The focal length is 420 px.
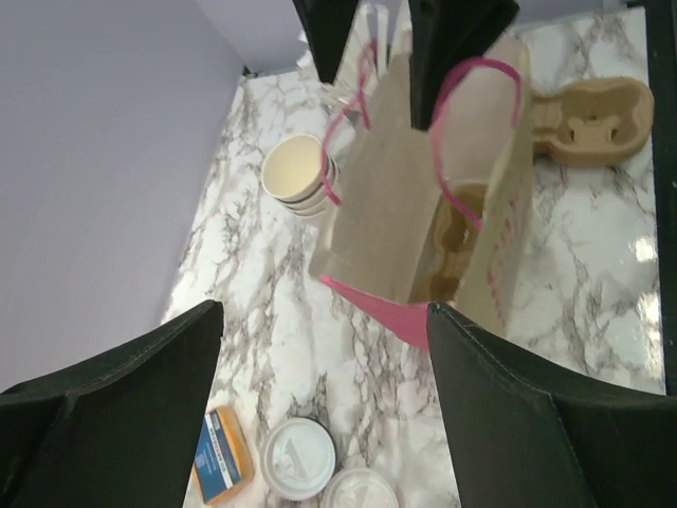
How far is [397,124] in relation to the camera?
39.1cm

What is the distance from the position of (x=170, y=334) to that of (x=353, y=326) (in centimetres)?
47.2

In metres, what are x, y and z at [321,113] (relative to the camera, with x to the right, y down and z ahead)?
(-0.036, -0.261, 0.743)

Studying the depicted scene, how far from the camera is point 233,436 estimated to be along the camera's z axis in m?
0.553

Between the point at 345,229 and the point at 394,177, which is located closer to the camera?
the point at 345,229

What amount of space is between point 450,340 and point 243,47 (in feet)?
2.940

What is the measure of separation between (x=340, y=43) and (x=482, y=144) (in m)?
0.270

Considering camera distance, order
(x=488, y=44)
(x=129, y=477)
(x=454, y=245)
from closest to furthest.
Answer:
1. (x=129, y=477)
2. (x=488, y=44)
3. (x=454, y=245)

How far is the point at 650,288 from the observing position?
17.65 inches

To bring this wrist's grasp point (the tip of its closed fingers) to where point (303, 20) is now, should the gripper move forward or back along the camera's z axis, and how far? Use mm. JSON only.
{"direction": "forward", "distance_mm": 121}

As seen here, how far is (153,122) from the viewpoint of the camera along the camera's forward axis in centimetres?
69.3

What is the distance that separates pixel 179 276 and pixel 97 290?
0.467 feet

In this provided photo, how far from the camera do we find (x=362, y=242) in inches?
14.65

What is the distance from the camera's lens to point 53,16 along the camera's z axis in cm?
54.4

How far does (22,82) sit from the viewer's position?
0.516 meters

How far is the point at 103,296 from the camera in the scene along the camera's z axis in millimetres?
626

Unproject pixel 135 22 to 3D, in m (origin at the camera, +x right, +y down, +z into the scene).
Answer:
(-0.328, -0.377, 0.653)

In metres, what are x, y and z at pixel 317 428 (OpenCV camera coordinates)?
(-0.029, 0.210, 0.514)

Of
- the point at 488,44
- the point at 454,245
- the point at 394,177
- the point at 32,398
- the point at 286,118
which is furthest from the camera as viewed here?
the point at 286,118

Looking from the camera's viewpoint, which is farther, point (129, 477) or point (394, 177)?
point (394, 177)

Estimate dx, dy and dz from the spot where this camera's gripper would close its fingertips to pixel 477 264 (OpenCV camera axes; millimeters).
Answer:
(100, -15, 136)

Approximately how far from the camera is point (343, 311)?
0.584 meters

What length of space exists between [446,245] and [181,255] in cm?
48.5

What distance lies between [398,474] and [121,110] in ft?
2.136

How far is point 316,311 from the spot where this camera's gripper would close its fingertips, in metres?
0.456

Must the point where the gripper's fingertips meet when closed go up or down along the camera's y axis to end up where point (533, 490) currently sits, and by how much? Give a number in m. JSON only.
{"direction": "down", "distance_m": 0.021}

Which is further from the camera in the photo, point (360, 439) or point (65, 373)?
point (360, 439)
